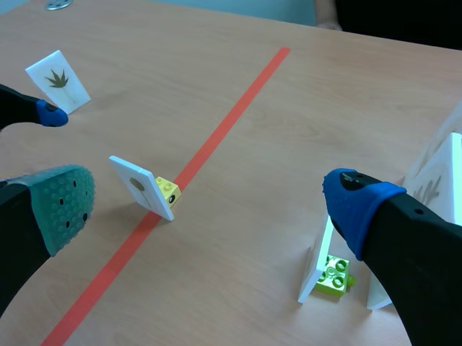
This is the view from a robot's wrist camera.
> How much does the card at pixel 52,73 measure along its longest side, in mm? Answer in JSON.
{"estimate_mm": 92}
> If I'm looking through this camera, how far away is the yellow brick, in mm? Answer in JSON.
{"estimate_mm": 347}
> Planning a pinch grasp: is the card at pixel 52,73 narrower than the 83 millimeters finger gap? Answer in JSON.
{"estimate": true}
